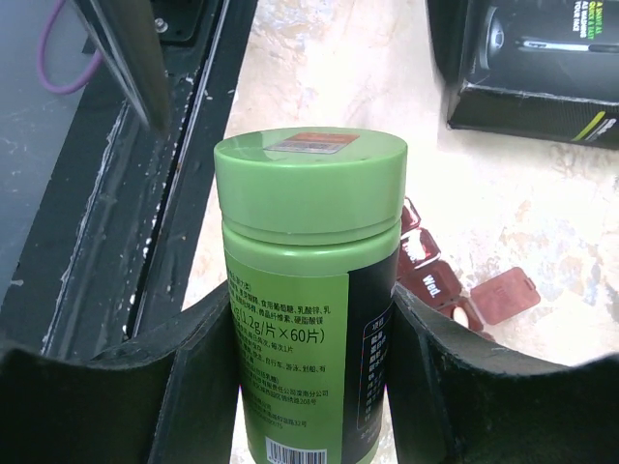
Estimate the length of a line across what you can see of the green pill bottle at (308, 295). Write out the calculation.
Real size ≈ 4.4 cm
Endpoints: (230, 295), (392, 295)
Size in pixels = 392 - 230 = 162 px
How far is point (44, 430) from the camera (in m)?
0.04
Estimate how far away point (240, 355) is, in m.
0.11
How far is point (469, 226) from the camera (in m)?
0.30
